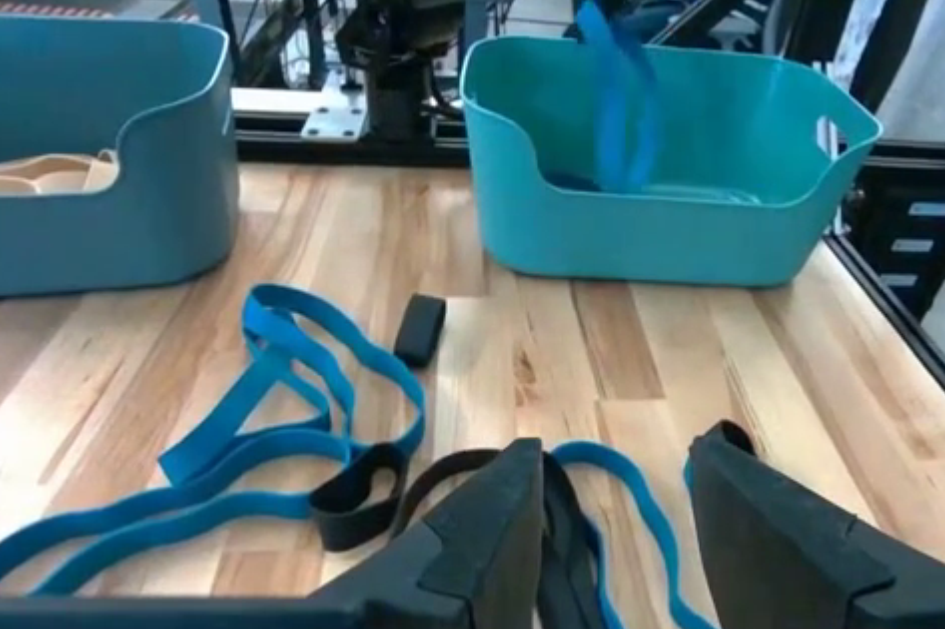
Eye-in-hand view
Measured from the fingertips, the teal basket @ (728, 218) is 35.1 centimeters away.
